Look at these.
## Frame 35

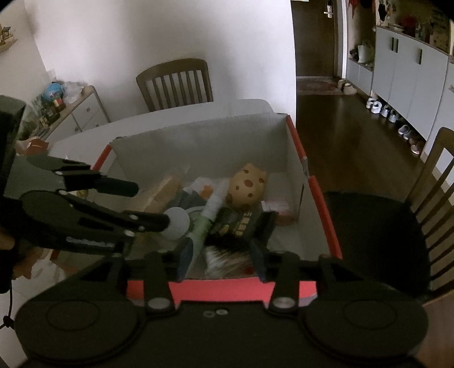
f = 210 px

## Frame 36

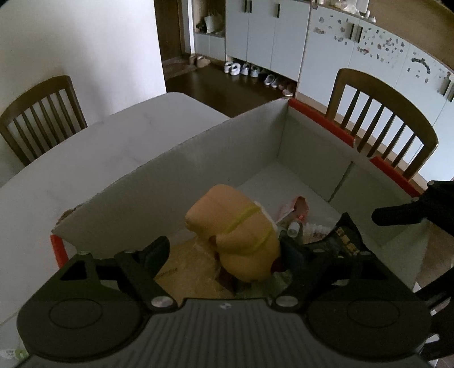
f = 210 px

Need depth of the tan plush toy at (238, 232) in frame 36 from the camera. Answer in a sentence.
The depth is 0.124m.
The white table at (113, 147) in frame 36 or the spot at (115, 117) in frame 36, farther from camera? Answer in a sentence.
The more distant is the spot at (115, 117) in frame 36.
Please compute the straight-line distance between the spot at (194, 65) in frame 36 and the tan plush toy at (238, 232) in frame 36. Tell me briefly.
Estimated: 2.748m.
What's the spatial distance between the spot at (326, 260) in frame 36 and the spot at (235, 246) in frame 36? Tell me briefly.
Approximately 0.054m.
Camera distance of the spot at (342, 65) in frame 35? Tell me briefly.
Around 2.102m.
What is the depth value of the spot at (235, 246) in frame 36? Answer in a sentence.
I'd estimate 0.123m.
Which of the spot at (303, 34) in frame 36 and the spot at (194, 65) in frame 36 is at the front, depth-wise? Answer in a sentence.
I'd say the spot at (303, 34) in frame 36.
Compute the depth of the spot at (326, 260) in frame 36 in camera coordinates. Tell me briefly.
0.090m from the camera.
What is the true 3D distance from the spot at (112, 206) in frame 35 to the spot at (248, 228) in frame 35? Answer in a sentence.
I'd say 0.208m.
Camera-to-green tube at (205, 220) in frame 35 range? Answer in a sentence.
It's 0.239m away.
